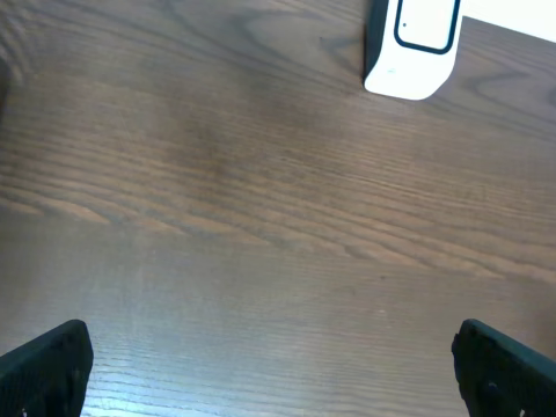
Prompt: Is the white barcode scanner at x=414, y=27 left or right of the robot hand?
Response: right

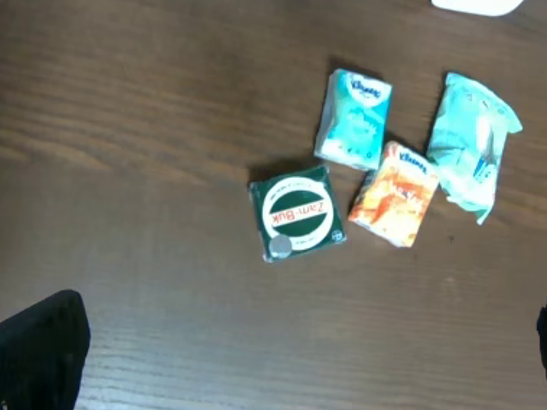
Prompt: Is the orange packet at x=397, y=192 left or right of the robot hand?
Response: right

